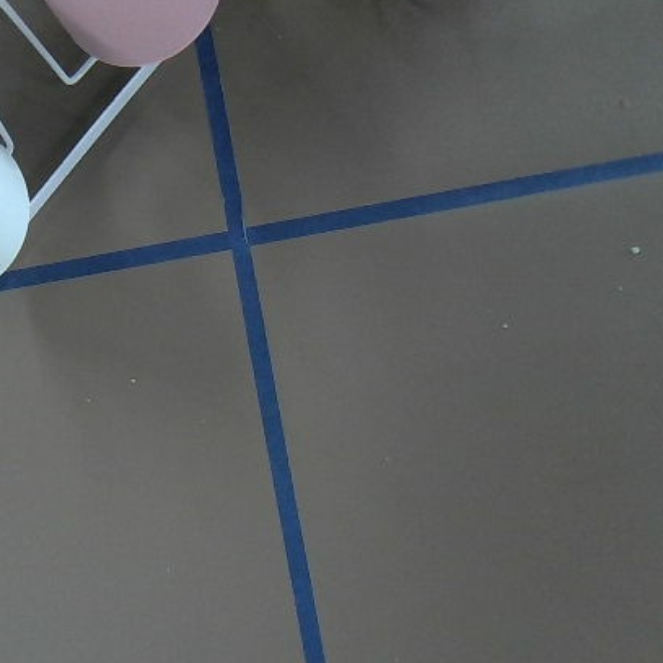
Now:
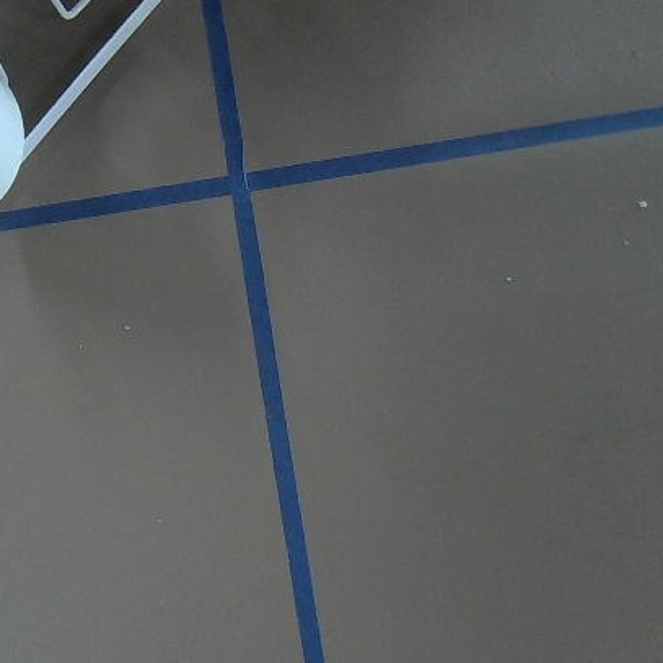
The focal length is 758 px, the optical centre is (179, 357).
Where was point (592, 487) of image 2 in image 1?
[594, 530]
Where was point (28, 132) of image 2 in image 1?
[32, 196]
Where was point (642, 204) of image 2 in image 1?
[636, 251]
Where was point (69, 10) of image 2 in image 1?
[70, 76]
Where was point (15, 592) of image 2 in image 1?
[28, 643]
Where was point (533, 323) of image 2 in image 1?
[531, 368]
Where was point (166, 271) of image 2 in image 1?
[170, 325]
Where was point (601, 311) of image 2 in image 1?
[598, 356]
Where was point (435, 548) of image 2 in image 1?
[441, 592]
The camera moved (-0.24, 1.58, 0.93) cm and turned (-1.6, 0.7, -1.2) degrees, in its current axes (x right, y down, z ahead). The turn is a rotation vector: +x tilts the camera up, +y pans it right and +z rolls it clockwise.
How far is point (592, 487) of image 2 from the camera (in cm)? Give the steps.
Match in image 1: (594, 530)
Lens distortion: small
Without the rotation = (594, 530) rotated by (1.6, -0.7, 1.2) degrees = (576, 515)
Parallax in y = 515 - 487 = 28 px
Pixels from centre = 515 - 357 = 158 px
Depth = (focal length × move down - pixels from centre × move ahead) / parallax = (758 × 1.58 - 158 × 0.93) / 28 = (1197.64 - 146.94) / 28 = 1050.7 / 28 = 37.5 cm
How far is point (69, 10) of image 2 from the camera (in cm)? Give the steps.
Match in image 1: (70, 76)
Lens distortion: small
Without the rotation = (70, 76) rotated by (1.6, -0.7, 1.2) degrees = (66, 49)
Parallax in y = 49 - 10 = 39 px
Pixels from centre = 49 - 357 = -308 px
Depth = (focal length × move down - pixels from centre × move ahead) / parallax = (758 × 1.58 - (-308) × 0.93) / 39 = (1197.64 - (-286.44)) / 39 = 1484.08 / 39 = 38.1 cm
